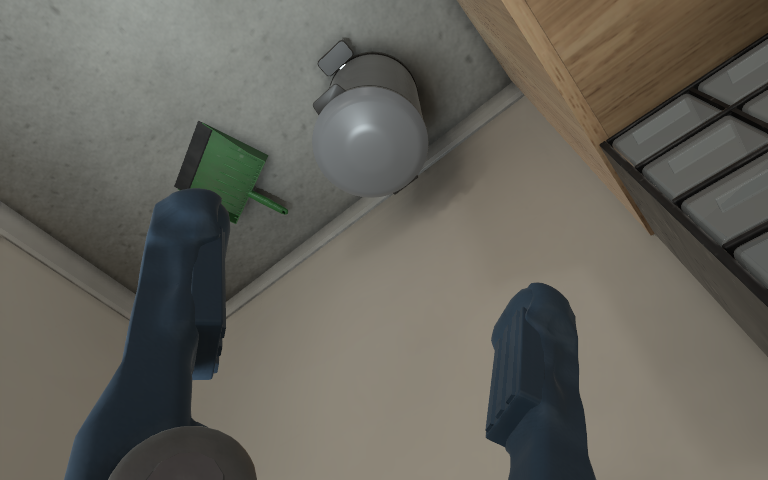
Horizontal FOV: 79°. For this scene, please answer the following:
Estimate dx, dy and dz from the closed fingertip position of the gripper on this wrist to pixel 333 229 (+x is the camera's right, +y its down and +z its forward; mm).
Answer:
(-154, -41, 1333)

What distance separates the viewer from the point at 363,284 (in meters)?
1.104

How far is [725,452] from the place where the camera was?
0.418m

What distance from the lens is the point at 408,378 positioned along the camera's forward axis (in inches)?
30.41

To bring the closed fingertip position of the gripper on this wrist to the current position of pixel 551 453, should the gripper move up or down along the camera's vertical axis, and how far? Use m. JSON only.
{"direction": "down", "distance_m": 0.030}

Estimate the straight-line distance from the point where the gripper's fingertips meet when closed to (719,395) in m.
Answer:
0.484

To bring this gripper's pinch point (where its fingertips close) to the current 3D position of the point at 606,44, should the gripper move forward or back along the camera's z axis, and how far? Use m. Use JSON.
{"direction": "forward", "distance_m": 0.359}

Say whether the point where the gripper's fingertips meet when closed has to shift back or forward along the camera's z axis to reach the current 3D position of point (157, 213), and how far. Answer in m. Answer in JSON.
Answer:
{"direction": "back", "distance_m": 0.023}

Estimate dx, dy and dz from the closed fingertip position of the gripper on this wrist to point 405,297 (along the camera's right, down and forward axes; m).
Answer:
(0.046, 0.108, 0.821)

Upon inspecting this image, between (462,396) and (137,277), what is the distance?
4.556 feet

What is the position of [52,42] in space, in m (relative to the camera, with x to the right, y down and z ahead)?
(-0.871, -0.519, 1.230)

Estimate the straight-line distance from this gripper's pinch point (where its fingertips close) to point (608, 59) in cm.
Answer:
48.0

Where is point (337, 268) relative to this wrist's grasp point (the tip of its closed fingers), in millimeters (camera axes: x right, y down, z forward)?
(-123, 69, 1147)

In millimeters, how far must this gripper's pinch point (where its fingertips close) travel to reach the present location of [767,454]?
462

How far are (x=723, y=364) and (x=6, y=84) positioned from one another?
1.697 meters

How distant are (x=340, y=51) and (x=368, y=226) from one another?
0.466m

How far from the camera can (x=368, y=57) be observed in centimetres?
119.1

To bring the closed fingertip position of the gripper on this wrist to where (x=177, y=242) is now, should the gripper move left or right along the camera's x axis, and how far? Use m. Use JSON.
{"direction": "left", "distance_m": 0.039}

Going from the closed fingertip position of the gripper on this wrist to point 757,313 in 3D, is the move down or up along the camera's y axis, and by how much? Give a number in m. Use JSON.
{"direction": "down", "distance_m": 0.046}

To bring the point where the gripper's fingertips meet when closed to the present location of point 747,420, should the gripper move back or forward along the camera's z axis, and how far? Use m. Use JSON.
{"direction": "forward", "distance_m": 0.300}
